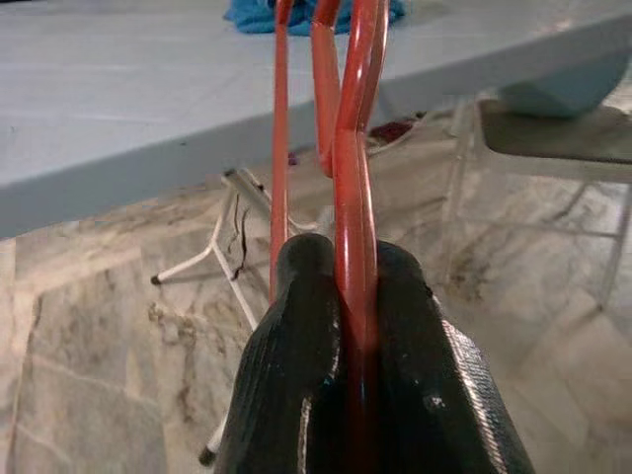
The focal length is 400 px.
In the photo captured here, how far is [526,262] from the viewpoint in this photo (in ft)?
3.739

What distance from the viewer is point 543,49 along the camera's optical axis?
387 millimetres

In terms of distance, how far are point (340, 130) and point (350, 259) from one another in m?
0.028

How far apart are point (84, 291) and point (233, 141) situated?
41.26 inches

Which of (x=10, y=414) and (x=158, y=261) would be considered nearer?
(x=10, y=414)

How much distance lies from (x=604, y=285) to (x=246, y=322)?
3.084 feet

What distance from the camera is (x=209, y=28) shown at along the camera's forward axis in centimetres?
50.8

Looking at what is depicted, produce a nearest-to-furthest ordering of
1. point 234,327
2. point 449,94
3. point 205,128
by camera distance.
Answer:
point 205,128
point 449,94
point 234,327

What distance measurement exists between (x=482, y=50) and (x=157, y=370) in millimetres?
911

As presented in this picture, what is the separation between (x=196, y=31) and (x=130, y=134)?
0.964 feet

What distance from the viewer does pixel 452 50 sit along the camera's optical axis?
36.4 centimetres

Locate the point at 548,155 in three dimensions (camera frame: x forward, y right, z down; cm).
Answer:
(82.6, 47.1, -16.8)

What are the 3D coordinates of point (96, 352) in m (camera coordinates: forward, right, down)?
(0.969, -0.546, 0.280)

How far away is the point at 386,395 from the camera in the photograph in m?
0.061

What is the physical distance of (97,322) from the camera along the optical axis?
3.386 ft

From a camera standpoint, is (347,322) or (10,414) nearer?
(347,322)

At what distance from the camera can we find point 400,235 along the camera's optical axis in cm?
124.6

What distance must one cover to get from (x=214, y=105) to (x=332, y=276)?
0.873ft

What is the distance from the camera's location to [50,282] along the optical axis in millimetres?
1145

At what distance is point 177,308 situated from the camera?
1.057m

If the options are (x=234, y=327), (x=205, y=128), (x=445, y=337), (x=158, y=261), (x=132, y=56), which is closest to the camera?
(x=445, y=337)

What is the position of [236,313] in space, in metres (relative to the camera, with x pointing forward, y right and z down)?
(1.040, -0.219, 0.199)

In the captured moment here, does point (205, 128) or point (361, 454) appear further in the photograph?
point (205, 128)
